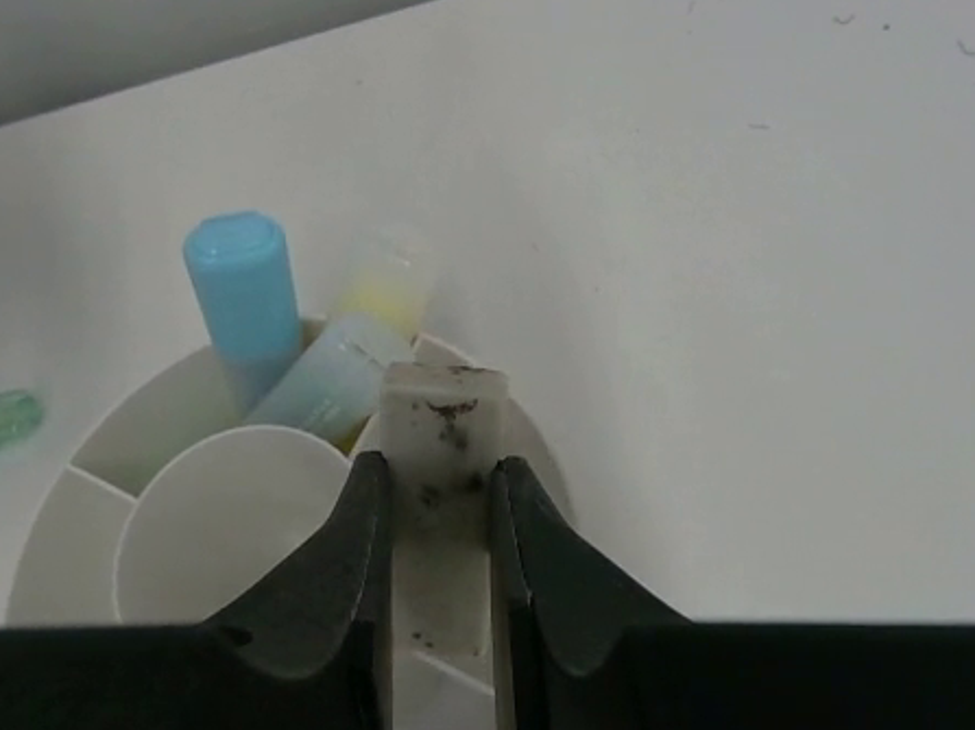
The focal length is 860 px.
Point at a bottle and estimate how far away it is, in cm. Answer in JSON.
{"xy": [236, 249], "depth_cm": 19.8}
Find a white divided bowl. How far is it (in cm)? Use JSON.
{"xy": [138, 460], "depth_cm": 25.0}
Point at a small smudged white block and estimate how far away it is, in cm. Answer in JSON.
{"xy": [439, 412], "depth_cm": 13.6}
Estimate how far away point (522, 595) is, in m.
0.087
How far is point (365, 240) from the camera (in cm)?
37.0
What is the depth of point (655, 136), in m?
0.372
